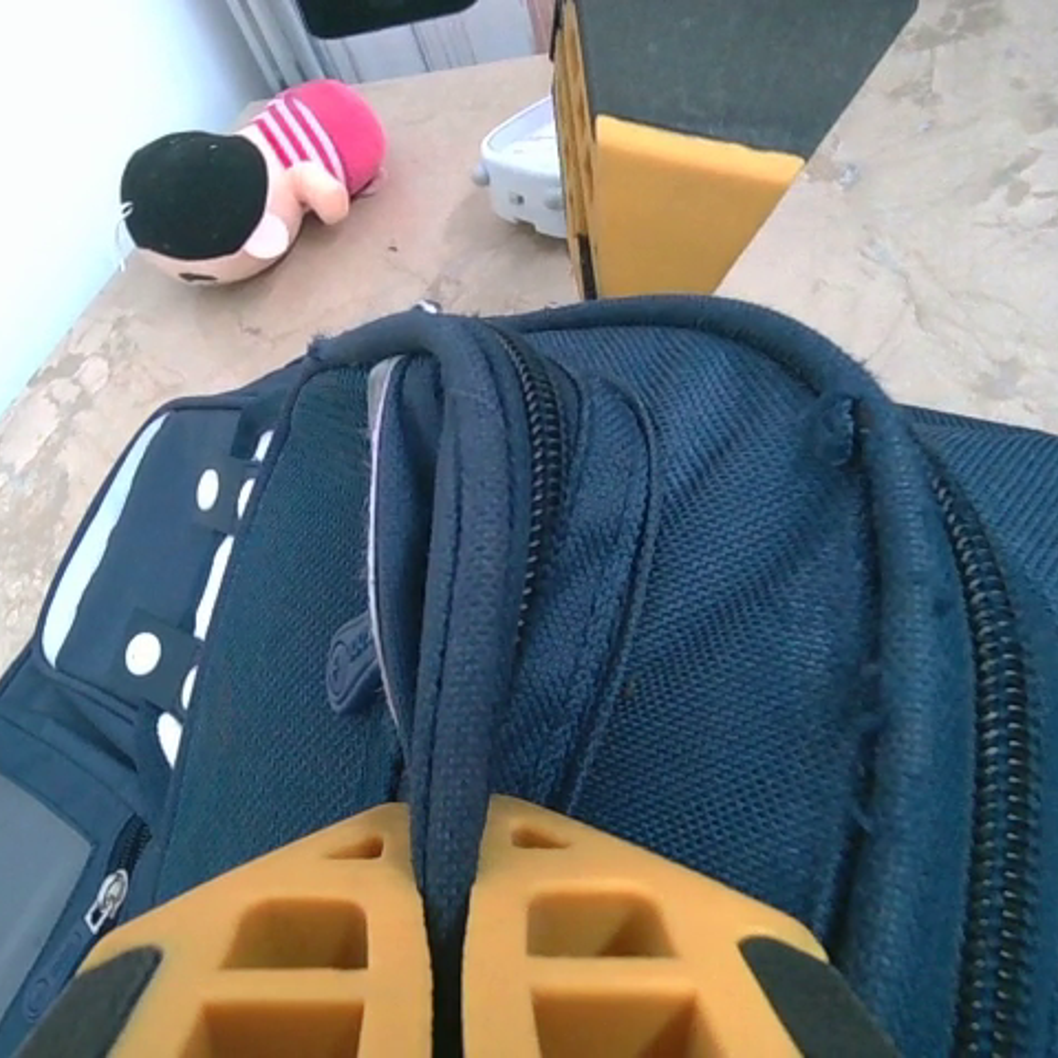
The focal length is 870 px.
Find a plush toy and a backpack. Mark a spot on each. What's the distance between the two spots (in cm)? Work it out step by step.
Plush toy: pixel (214, 208), depth ≈ 51.0 cm
Backpack: pixel (627, 567), depth ≈ 11.9 cm
Gap across the image ≈ 25.1 cm
Depth gap = 51.0 − 11.9 = 39.1 cm
Total distance = √(gap across the image² + depth gap²) = √(25.1² + 39.1²) = 46.5 cm
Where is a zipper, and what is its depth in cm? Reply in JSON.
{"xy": [995, 981], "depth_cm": 9.3}
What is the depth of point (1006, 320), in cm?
35.3
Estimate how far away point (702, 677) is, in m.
0.115
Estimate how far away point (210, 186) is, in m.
0.509
